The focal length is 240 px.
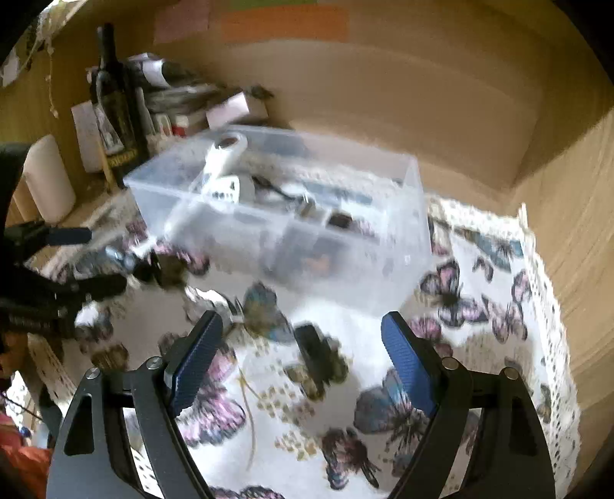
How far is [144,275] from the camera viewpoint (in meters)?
0.178

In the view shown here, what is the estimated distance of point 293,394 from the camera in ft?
0.443

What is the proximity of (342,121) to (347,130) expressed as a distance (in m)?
0.015

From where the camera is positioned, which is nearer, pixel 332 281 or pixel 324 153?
pixel 332 281

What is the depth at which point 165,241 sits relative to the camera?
217mm

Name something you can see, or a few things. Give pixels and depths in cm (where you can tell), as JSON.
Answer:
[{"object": "white cylinder", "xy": [50, 180]}, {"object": "box", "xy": [291, 218], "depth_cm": 13.6}]

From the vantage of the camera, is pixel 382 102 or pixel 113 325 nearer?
pixel 113 325

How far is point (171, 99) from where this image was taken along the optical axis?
0.248 metres

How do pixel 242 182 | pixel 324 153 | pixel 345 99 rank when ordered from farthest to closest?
1. pixel 345 99
2. pixel 324 153
3. pixel 242 182

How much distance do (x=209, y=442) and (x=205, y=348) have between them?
0.082 meters

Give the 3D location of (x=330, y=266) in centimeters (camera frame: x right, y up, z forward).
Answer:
(1.9, -0.8, 15.2)

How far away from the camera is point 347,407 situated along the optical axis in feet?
0.425

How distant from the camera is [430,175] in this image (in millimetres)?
328

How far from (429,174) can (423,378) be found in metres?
0.355

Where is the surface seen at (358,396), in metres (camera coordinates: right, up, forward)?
(0.039, -0.095, 0.135)

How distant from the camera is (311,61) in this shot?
26.5cm

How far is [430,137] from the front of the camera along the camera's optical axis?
28.6 centimetres

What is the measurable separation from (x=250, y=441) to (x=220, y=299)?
111mm
